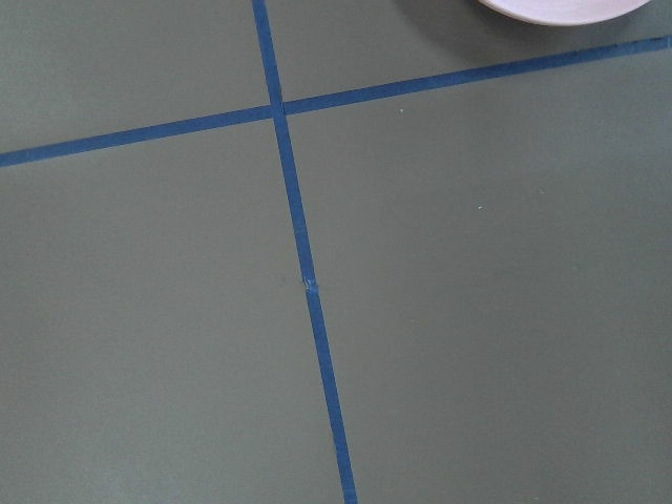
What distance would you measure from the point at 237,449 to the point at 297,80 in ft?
0.945

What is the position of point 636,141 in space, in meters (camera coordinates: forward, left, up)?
(0.377, -0.233, 0.088)

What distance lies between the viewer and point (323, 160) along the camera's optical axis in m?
0.372

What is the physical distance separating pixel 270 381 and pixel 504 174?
0.791ft

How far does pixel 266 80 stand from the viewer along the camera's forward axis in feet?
1.210

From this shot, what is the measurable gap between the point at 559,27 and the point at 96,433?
0.473 metres

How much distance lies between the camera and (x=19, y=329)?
0.372m

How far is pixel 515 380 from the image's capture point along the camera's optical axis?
1.257ft

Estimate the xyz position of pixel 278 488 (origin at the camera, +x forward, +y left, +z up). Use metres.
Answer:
(0.382, 0.045, -0.183)

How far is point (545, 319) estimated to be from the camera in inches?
15.02

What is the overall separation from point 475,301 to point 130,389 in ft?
0.900

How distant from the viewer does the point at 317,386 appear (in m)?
0.379

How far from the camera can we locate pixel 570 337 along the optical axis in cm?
38.3

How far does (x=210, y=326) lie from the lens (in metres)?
0.375

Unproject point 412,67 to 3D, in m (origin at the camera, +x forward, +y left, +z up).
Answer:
(0.371, -0.057, 0.142)

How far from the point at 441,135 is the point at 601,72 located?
5.21 inches

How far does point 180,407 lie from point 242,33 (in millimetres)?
290

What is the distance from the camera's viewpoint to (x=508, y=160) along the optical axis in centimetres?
37.6
